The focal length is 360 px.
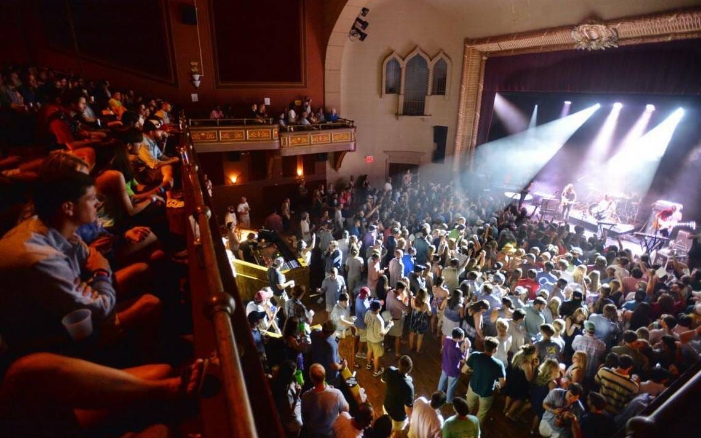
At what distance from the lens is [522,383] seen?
4594mm

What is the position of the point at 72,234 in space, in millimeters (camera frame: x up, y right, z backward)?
(-72, -1273, -1632)

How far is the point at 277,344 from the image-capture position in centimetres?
441

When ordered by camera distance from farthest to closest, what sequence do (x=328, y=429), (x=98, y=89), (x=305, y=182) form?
1. (x=305, y=182)
2. (x=98, y=89)
3. (x=328, y=429)

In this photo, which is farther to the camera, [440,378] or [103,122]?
[103,122]

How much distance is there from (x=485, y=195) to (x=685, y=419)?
13379 mm

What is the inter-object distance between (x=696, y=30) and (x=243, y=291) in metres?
11.5

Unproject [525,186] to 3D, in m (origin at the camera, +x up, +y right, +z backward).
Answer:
(1.42, 7.70, -15.70)

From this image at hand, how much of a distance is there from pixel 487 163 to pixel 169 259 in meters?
15.3

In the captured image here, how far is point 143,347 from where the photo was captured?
1775 millimetres

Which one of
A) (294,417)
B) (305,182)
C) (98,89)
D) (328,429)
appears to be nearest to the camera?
(328,429)

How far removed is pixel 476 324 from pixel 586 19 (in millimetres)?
9642

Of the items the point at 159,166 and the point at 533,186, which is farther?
the point at 533,186

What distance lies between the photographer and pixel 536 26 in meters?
11.4

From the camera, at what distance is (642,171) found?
12.5 metres

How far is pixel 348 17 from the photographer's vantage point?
43.0 ft

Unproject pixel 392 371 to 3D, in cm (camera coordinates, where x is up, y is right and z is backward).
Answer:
(-170, 46, -396)

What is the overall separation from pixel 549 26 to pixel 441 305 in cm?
1012

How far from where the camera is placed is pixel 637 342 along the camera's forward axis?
409 cm

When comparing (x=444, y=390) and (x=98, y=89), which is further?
(x=98, y=89)

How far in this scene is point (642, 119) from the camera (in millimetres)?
12266

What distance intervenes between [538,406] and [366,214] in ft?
22.4

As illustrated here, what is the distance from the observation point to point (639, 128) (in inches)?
489
